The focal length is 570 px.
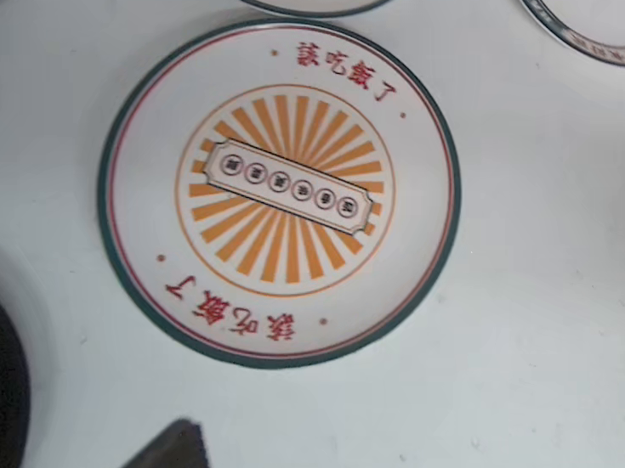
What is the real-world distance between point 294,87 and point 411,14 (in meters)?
0.097

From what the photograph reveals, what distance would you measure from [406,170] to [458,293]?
2.86 inches

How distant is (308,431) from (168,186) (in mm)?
132

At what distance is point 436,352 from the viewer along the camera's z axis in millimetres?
319

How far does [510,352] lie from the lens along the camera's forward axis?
32.1 centimetres

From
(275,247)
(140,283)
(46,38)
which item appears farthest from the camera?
(46,38)

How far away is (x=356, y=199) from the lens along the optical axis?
331 millimetres

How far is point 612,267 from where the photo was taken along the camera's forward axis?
1.107 feet

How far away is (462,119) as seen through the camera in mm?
354

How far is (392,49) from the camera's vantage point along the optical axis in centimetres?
36.1

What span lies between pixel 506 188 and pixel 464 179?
1.10 inches

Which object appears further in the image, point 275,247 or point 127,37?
point 127,37

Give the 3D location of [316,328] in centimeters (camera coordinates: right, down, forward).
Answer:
(0.6, 4.2, 30.7)

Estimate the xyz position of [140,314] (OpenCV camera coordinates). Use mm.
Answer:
(-74, 32, 312)

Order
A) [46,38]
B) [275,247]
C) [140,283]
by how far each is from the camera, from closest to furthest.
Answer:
1. [140,283]
2. [275,247]
3. [46,38]

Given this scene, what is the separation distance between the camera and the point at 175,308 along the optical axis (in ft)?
0.988

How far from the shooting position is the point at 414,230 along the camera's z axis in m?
0.327

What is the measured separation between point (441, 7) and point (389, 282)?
0.184 m

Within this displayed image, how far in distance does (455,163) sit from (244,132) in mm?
119

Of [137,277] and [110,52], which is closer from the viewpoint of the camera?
[137,277]

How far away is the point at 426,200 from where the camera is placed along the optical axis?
0.332 metres

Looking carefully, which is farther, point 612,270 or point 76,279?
point 612,270

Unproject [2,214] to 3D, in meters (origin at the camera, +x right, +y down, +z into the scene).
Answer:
(-0.135, -0.013, 0.318)
